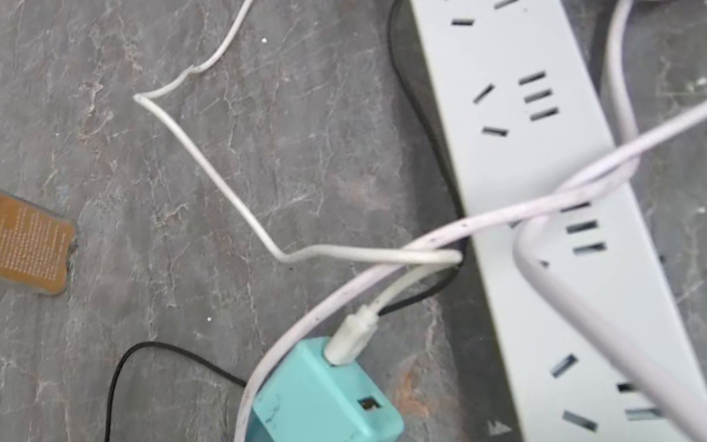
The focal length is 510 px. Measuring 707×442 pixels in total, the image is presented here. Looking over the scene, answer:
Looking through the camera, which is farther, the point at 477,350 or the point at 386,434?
the point at 477,350

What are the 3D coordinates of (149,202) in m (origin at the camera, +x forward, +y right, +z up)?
(0.261, -0.111, 0.009)

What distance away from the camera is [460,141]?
0.191m

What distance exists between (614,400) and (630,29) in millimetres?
126

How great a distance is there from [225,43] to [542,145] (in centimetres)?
16.6

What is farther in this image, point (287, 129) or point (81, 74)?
point (81, 74)

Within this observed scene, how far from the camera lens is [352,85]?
244mm

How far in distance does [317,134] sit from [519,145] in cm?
9.0

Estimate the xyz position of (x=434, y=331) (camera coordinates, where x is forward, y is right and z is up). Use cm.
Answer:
(20.7, 2.7, -3.9)

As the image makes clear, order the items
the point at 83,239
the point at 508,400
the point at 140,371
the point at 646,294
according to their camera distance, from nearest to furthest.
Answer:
the point at 646,294, the point at 508,400, the point at 140,371, the point at 83,239

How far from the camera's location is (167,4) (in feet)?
0.966

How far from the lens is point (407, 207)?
0.730ft

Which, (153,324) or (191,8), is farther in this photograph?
(191,8)

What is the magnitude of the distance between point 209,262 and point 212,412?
6.5 centimetres

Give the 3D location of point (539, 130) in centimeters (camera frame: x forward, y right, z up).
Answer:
(18.4, 5.4, 2.7)

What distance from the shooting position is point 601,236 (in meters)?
0.172

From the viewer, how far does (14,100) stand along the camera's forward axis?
1.047 feet

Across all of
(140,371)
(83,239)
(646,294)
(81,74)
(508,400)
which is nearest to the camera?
(646,294)

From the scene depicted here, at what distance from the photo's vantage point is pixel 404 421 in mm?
201

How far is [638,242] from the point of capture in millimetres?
170

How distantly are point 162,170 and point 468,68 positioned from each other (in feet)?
0.516

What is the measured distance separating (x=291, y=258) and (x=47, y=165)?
0.185 metres

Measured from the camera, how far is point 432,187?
22.1 cm
